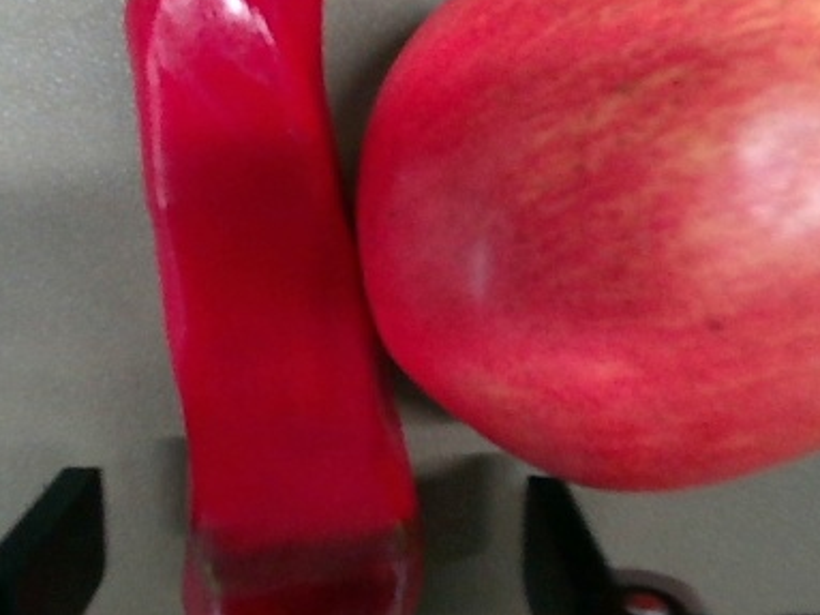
**Question:** If the picture were rotated 90 degrees to the right, would the red fruit at (671, 215) sit above or below the glossy red chili at (305, 551)?
**Answer:** below

**Question:** If the red fruit at (671, 215) were slid sideways to the farther side edge of the photo, which edge would it reach, left or right?
**Answer:** left

**Question:** With a dark bar growing down from the image's top, would the red fruit at (671, 215) stay uncovered longer than the glossy red chili at (305, 551)?
**Answer:** no

**Question:** Would the lens need a shorter focus distance for the red fruit at (671, 215) than for the glossy red chili at (305, 551)?
**Answer:** yes

